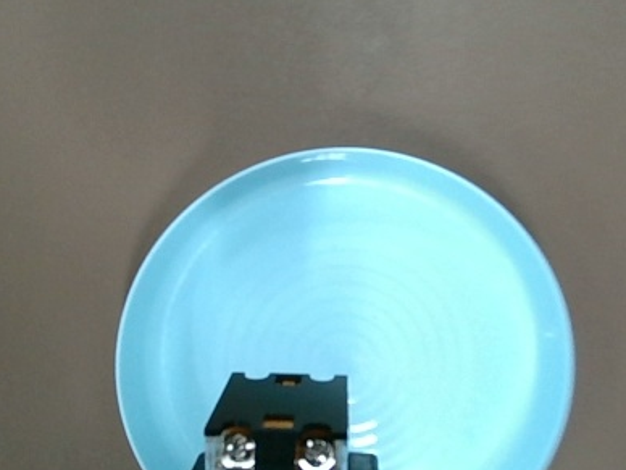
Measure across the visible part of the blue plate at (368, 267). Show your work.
Physical size ≈ 18.4 cm
Edges: (127, 301), (572, 376)
Apparent size = √((572 - 127)² + (376 - 301)²) = 451 px
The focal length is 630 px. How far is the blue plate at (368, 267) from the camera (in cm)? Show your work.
Distance = focal length × physical size / apparent size = 630 × 18.4 / 451 = 25.7 cm
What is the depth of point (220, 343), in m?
0.268
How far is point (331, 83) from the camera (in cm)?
25.1
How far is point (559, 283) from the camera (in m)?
0.269
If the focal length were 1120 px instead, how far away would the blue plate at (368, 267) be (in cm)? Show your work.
Distance = focal length × physical size / apparent size = 1120 × 18.4 / 451 = 45.7 cm
